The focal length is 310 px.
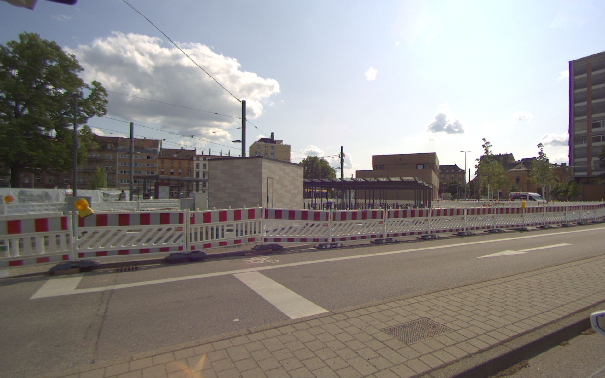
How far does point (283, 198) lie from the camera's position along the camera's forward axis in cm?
1366

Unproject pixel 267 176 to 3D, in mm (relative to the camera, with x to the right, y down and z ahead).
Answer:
(-1486, -553, 12469)

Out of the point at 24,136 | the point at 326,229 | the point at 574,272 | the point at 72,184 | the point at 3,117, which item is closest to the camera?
the point at 574,272

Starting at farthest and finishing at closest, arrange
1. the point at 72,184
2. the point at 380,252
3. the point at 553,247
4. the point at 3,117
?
the point at 3,117 > the point at 72,184 > the point at 553,247 > the point at 380,252

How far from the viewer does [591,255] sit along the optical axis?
667 centimetres

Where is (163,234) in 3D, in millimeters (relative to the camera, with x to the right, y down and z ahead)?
(-5554, 1624, 12212)

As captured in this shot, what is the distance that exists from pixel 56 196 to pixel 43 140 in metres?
13.6

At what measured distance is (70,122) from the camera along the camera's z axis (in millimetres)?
10393

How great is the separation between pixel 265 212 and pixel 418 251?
168 inches

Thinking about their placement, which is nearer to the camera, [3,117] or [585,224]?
[585,224]

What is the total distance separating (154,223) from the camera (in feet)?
22.8

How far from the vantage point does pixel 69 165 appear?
34.4 feet

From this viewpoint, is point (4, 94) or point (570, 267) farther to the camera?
point (4, 94)

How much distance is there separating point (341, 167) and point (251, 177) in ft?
83.0

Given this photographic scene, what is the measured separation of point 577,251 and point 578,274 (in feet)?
11.4

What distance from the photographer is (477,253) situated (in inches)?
304

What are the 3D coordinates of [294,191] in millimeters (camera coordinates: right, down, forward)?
(-490, 21, 14631)

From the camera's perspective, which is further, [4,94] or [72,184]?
[4,94]

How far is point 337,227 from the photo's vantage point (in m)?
15.0

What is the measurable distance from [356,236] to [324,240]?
116 centimetres

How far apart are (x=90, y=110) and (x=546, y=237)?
175 feet

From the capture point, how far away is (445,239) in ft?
34.5

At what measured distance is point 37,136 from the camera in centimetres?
3667
